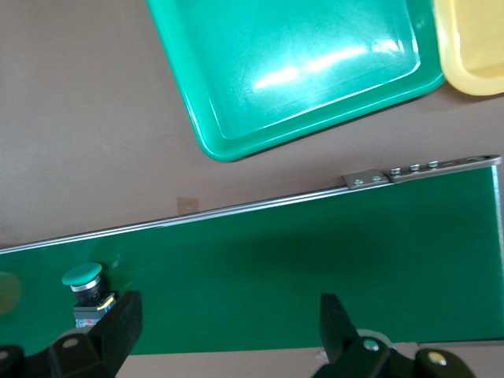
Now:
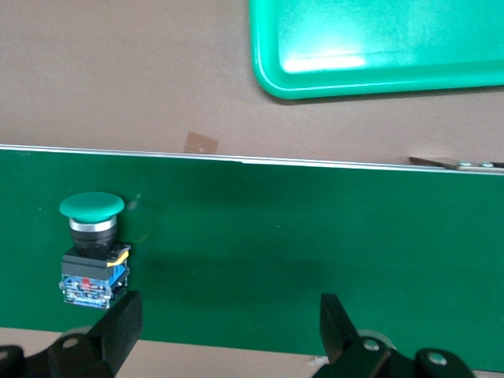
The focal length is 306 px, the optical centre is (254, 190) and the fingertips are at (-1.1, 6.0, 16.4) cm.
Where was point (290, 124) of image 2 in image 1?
[244, 174]
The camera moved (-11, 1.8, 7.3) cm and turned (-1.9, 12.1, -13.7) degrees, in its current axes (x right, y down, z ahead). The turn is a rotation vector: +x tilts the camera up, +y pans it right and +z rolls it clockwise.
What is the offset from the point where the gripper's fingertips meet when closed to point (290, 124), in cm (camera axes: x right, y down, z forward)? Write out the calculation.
Same point in image 1: (244, 174)
Lens distortion: small
Without the rotation = (244, 174) rotated by (1.9, -12.1, 13.7) degrees = (184, 153)
Parallax in x = 184 − 290 = -106 px
Pixels from centre = 184 − 254 = -70 px
Depth = (focal length × move right − pixels from centre × move ahead) ÷ parallax = (306 × (-11) − (-70) × 7.3) ÷ (-106) = (-3366 − (-511)) ÷ (-106) = -2855 ÷ (-106) = 26.9 cm
Right of the camera = (x − centre x) × depth ÷ focal length = (290 − 254) × 26.9 ÷ 306 = 3.2 cm
Down from the camera = (y − centre y) × depth ÷ focal length = (124 − 190) × 26.9 ÷ 306 = -5.8 cm
From the fingertips = (right, down, depth) − fingertips = (3.2, -5.8, 26.9) − (-1.1, 6.0, 16.4) = (4.3, -11.8, 10.5) cm
Is that point where the fingertips would close? no
